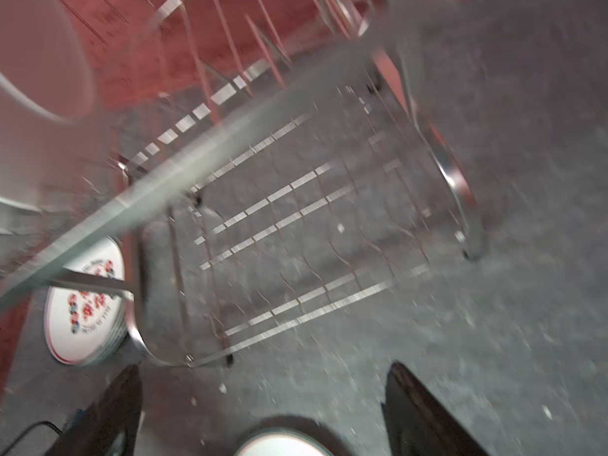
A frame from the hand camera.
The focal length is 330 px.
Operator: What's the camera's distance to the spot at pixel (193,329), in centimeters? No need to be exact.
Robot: That's 47 cm.
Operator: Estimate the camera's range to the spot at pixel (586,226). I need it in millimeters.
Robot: About 341 mm from the camera.
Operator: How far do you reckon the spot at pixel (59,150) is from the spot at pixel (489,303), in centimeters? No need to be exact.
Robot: That's roughly 37 cm.
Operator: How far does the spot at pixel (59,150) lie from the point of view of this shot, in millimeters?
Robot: The depth is 153 mm.
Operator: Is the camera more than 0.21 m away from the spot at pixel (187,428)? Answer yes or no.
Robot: yes
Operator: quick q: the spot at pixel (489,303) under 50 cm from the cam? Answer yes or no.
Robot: yes
